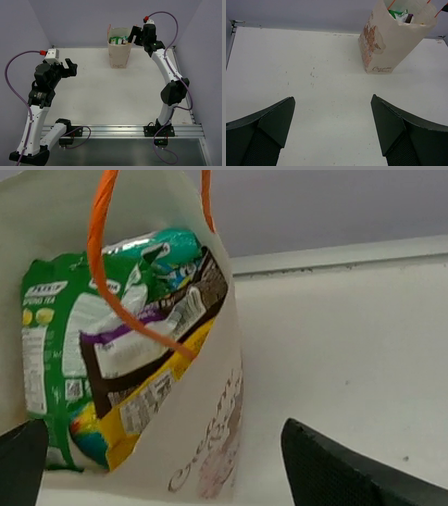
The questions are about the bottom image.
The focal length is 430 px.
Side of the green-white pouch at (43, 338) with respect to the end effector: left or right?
Should be left.
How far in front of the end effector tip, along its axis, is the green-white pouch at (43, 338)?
I'd say 12.0 cm.
